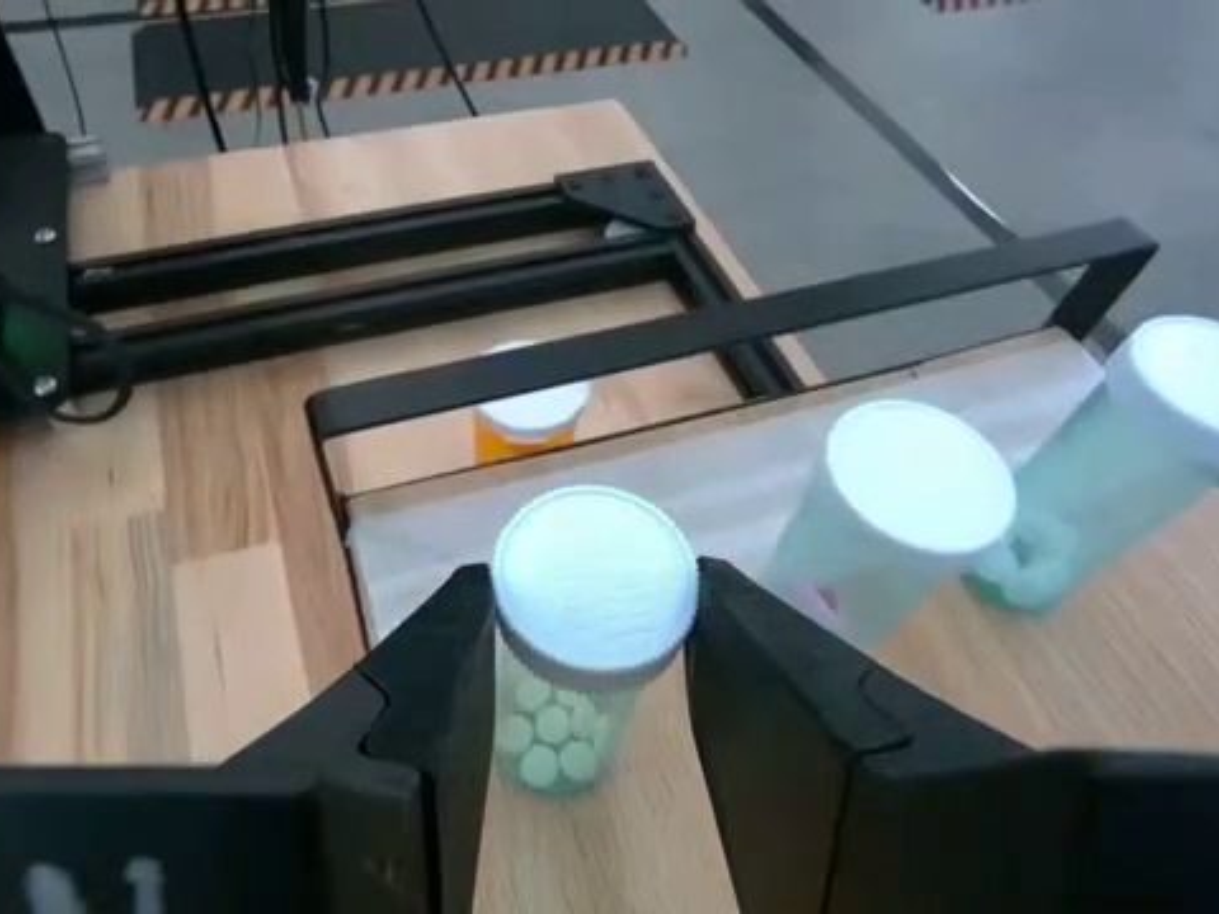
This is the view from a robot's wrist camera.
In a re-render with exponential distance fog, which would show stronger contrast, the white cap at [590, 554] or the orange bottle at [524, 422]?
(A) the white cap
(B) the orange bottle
(A)
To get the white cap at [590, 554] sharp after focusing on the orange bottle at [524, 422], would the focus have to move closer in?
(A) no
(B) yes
(B)
